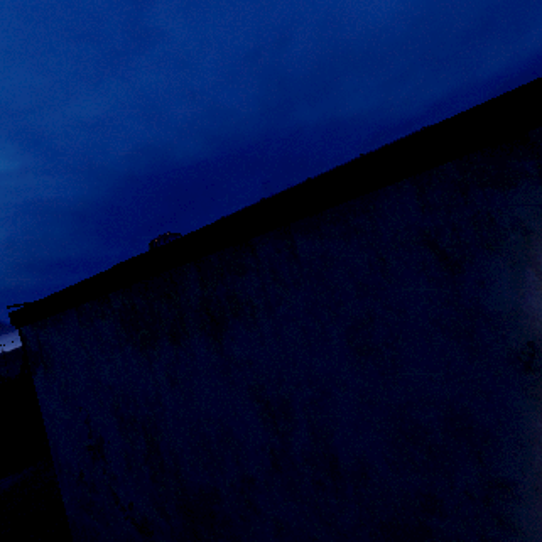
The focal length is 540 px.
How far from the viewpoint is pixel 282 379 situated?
16.3 ft

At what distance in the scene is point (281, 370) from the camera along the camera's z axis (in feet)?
16.3

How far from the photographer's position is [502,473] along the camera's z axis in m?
3.84

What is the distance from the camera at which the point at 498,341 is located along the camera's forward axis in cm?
363

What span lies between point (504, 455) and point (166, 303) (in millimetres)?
3484

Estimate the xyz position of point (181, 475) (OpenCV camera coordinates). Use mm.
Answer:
(-961, 2157, 6279)

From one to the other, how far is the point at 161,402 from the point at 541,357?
4.12m

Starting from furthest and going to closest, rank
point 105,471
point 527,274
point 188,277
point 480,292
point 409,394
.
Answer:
point 105,471 → point 188,277 → point 409,394 → point 480,292 → point 527,274

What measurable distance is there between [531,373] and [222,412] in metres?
3.06

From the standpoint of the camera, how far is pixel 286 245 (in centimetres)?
463

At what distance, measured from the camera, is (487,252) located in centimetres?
354

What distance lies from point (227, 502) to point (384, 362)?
2.60m

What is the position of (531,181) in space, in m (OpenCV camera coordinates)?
(1.60, -0.56, 3.25)

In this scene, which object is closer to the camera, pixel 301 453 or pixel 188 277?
pixel 301 453

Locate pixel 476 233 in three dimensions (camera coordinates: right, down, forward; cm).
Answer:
(136, -26, 355)

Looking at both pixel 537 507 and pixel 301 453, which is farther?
pixel 301 453

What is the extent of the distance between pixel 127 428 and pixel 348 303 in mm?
3752

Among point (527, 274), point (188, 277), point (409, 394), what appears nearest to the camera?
point (527, 274)

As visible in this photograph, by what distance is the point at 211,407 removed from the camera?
572 centimetres

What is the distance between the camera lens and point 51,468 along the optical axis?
20701 millimetres

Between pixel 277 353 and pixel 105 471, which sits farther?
pixel 105 471

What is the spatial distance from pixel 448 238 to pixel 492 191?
44 cm

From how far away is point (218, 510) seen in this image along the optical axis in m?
5.97
